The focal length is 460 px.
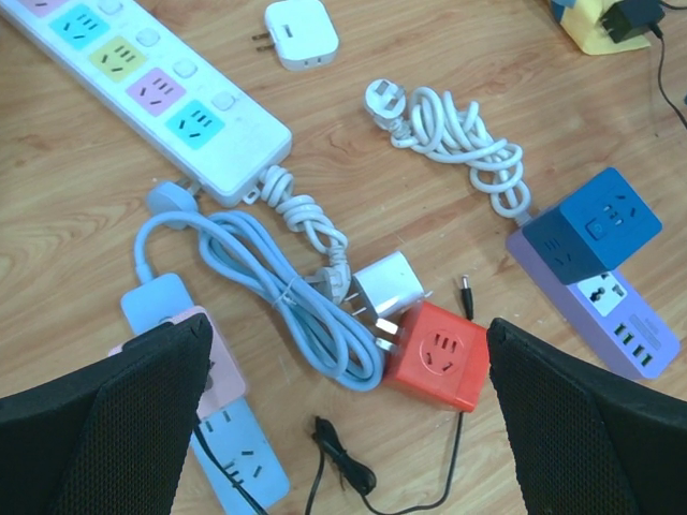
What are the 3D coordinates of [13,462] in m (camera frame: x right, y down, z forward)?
(-0.045, 0.028, 0.063)

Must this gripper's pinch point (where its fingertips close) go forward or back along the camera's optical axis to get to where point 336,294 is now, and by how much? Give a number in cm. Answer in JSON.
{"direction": "forward", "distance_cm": 19.6}

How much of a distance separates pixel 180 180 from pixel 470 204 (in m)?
0.25

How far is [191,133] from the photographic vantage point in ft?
1.19

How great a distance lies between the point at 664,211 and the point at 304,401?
0.39 m

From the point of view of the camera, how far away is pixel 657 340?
1.219ft

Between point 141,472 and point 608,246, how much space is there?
32.2cm

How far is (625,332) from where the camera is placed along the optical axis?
36.9cm

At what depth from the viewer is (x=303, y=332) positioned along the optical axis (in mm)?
343

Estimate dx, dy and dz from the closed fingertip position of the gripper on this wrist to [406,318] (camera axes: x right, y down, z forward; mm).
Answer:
(46, 25, 194)

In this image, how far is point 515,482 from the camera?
0.35 metres

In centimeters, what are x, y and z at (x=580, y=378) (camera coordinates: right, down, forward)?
(4.7, 2.4, 9.0)

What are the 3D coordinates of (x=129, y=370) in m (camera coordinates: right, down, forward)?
(-0.044, 0.023, 0.095)

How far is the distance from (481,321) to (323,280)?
140 mm

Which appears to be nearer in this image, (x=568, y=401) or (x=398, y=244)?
(x=568, y=401)

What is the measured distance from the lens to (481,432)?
14.17 inches

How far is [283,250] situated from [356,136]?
0.12 metres

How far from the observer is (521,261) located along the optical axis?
402 mm

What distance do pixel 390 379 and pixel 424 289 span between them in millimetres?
94

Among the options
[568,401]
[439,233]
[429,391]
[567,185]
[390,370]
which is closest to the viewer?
[568,401]

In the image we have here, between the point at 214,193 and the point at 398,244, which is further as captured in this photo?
the point at 398,244

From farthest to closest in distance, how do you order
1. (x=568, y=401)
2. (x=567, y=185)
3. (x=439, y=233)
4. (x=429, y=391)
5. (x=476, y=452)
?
(x=567, y=185)
(x=439, y=233)
(x=476, y=452)
(x=429, y=391)
(x=568, y=401)

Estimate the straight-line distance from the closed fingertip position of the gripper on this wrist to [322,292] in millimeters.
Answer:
204

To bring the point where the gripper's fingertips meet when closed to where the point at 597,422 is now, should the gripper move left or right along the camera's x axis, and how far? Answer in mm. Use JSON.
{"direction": "right", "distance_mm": 43}

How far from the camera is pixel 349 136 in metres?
0.42

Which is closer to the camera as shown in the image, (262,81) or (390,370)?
(390,370)

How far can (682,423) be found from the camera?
6.3cm
